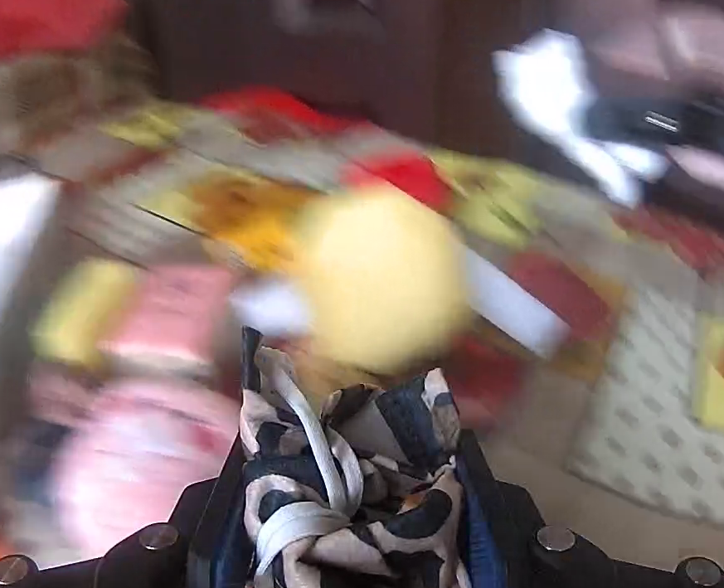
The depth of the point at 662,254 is 339 millimetres.
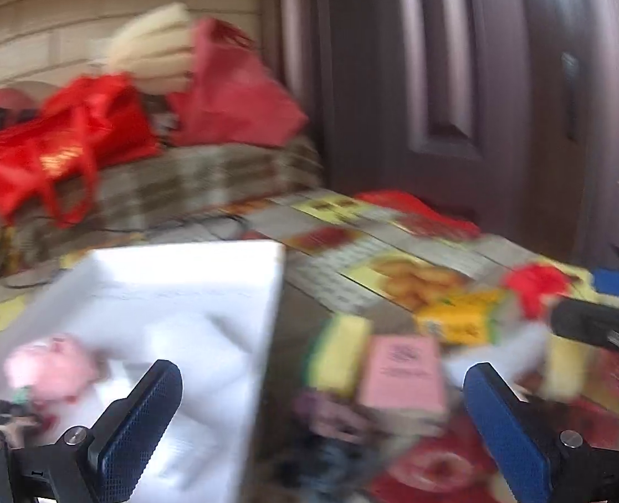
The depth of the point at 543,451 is 54 millimetres.
